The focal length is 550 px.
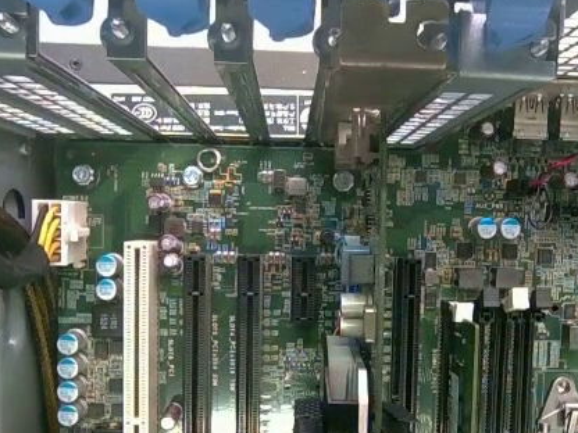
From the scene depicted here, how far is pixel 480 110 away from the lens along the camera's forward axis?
0.140m

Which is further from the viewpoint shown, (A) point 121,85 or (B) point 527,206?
(B) point 527,206

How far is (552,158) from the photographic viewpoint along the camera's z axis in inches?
8.45

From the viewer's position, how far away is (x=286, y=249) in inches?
8.50

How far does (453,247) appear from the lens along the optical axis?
215 mm

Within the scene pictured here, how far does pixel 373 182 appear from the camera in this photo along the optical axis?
0.216 m

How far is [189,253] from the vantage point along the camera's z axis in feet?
0.703

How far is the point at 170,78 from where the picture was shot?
0.128m

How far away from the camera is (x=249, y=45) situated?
107 mm

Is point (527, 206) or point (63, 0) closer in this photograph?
point (63, 0)

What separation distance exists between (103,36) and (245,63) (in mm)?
27

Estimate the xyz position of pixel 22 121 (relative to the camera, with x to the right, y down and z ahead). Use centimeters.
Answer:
(-8.3, -3.0, 17.8)

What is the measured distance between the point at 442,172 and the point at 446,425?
0.102 metres

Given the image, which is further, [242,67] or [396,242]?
[396,242]

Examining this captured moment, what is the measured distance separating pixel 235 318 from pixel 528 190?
0.126 m

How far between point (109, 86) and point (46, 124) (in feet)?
0.187

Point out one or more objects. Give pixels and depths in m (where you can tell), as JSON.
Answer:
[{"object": "gpu", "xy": [348, 392]}, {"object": "green motherboard", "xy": [254, 226], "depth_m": 0.216}]

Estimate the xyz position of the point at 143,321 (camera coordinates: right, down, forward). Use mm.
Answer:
(-53, 39, 203)
